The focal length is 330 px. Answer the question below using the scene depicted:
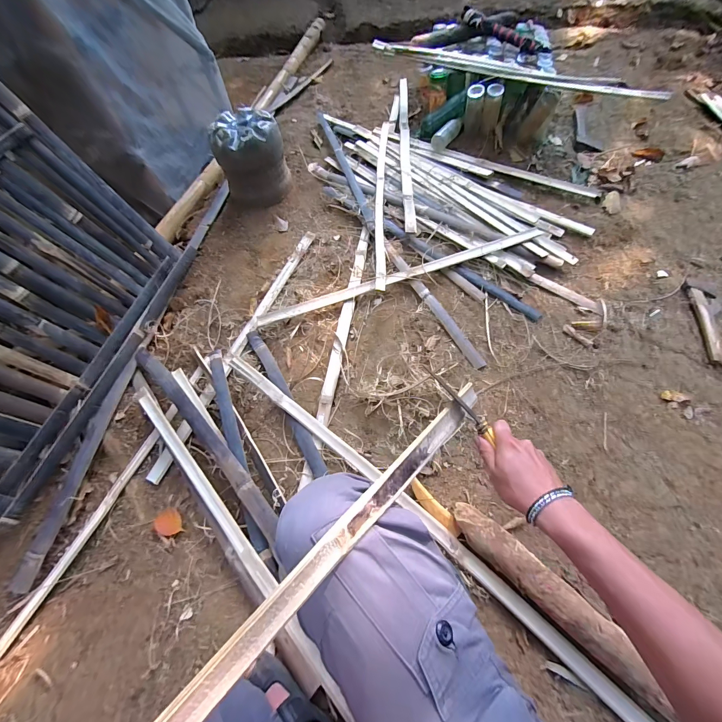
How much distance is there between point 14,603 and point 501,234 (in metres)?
1.55

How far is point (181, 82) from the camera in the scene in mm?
1546

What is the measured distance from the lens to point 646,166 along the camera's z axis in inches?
48.12

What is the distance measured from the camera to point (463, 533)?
0.65 metres

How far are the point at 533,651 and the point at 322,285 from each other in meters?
0.99

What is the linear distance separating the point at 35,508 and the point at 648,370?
154.7 cm

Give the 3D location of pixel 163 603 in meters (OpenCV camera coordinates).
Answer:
(-0.409, 0.503, 0.698)

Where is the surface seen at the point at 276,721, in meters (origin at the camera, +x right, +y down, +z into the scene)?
(-0.116, 0.495, 0.461)

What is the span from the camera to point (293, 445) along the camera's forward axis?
31.32 inches

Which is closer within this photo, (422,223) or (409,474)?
(409,474)

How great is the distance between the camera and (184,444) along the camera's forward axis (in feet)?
2.70

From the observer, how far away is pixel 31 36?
958mm

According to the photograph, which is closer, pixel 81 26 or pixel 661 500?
pixel 661 500

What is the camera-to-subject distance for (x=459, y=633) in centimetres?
32.8

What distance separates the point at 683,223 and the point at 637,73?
1.15 m

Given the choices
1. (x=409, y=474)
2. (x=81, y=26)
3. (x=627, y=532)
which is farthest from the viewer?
(x=81, y=26)

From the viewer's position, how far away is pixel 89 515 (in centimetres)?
84.9

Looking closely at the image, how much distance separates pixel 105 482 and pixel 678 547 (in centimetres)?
129.5

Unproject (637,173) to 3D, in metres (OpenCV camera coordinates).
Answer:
(1.008, -0.681, 1.205)

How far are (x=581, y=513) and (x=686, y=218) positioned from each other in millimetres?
1258

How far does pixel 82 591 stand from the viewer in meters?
0.75

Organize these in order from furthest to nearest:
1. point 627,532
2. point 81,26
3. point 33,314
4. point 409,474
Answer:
1. point 81,26
2. point 33,314
3. point 627,532
4. point 409,474

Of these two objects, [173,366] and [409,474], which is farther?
[173,366]
